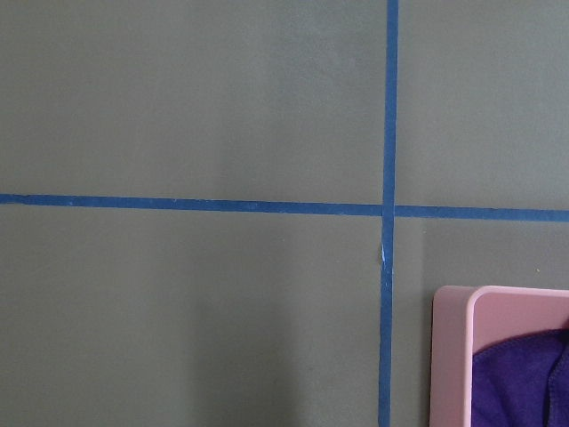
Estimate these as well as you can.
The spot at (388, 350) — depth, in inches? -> 13.9 in.
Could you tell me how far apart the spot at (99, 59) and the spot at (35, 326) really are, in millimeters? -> 254 mm.
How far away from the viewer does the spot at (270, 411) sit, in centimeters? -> 35.6 cm.
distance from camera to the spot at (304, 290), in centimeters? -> 36.2 cm.
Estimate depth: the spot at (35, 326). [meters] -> 0.373 m.
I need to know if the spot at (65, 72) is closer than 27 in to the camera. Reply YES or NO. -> YES.
